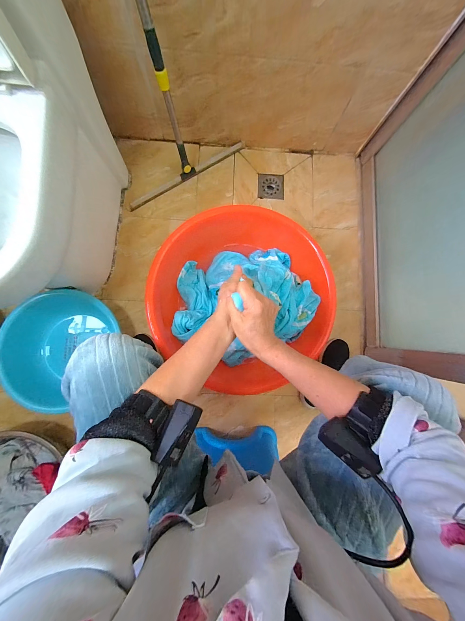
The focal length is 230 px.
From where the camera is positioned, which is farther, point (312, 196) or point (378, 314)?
point (312, 196)

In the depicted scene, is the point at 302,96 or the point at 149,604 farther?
the point at 302,96

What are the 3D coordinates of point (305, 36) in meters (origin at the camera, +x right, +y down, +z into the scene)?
(0.174, -0.653, 0.552)

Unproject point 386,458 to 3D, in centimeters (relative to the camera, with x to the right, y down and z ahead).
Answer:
(17.6, 16.9, 26.5)

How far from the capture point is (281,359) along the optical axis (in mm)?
345

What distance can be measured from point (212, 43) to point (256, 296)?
697 mm

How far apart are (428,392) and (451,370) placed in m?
0.286

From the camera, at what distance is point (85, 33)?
1.845 feet

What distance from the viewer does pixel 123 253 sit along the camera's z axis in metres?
0.804

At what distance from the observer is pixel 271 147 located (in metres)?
0.904

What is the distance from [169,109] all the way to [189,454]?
2.713ft

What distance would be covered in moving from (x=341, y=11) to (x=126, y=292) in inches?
35.40

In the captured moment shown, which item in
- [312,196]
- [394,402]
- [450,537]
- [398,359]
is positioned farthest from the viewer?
[312,196]

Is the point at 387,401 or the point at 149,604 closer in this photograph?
the point at 149,604

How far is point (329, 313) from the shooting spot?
0.673m

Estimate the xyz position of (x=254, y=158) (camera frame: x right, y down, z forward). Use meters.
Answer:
(0.086, -0.585, 0.894)

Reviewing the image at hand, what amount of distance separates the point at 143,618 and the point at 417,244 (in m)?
0.836

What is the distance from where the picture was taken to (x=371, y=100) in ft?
2.319

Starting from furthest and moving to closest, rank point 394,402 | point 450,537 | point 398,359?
point 398,359
point 394,402
point 450,537

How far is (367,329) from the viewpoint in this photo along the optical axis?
2.657ft

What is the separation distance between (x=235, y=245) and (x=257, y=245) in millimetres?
74

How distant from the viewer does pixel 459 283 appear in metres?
0.533

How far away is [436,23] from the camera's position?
20.65 inches
